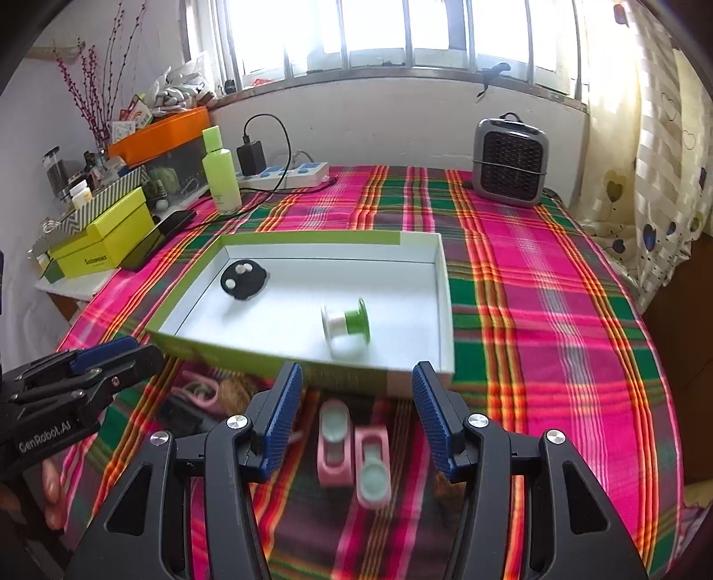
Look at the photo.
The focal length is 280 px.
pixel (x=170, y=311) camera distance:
8 inches
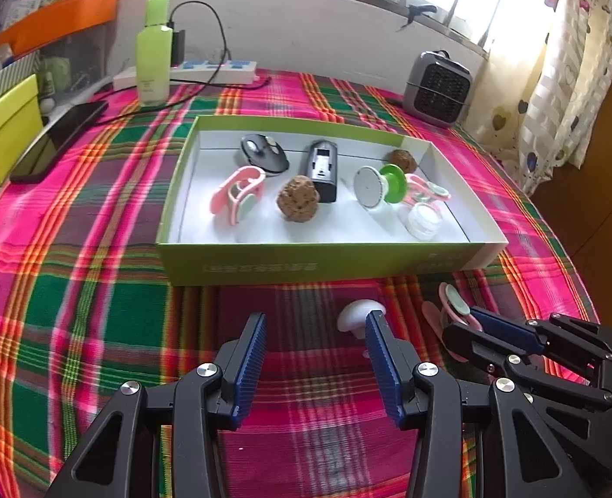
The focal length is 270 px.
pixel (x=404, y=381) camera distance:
3 inches
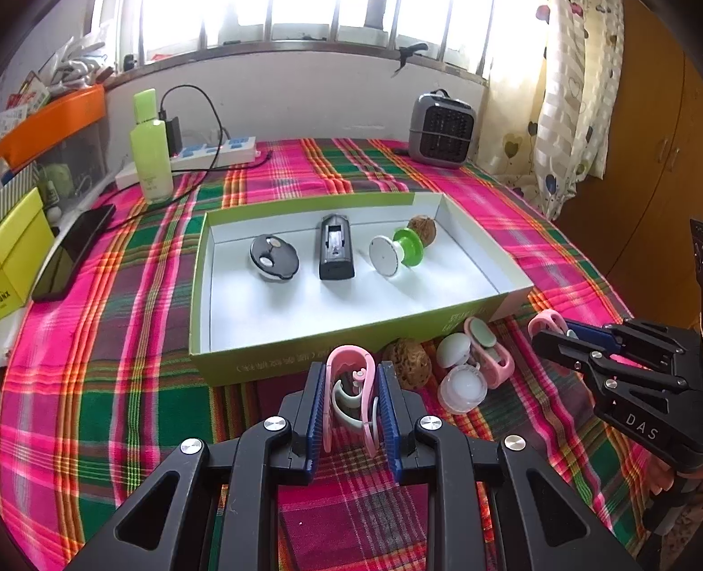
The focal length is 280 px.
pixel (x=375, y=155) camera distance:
18 inches
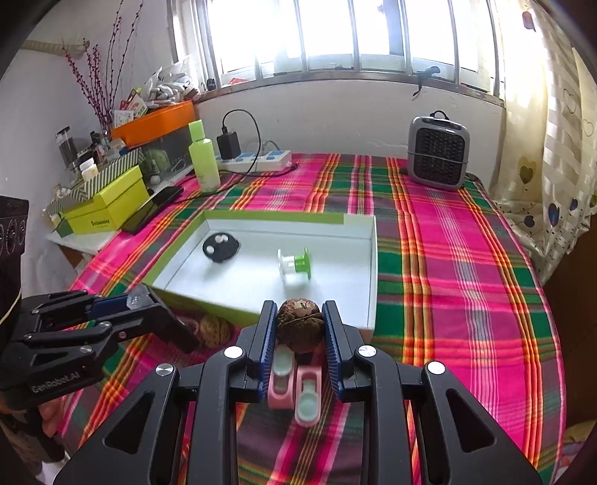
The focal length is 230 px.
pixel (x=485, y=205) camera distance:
12 inches
